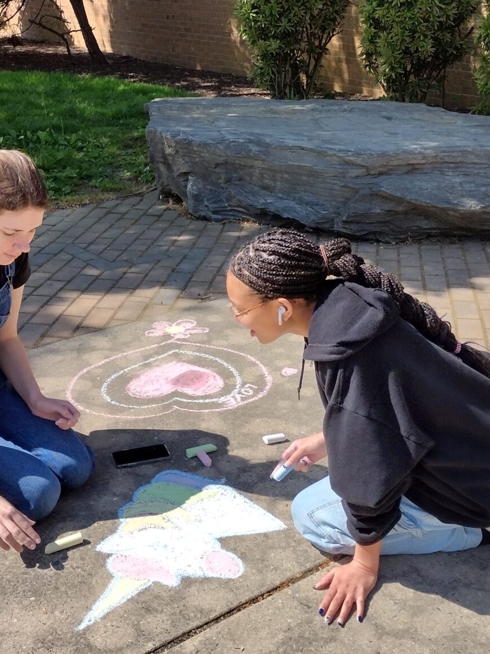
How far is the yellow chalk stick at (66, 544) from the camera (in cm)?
251.8
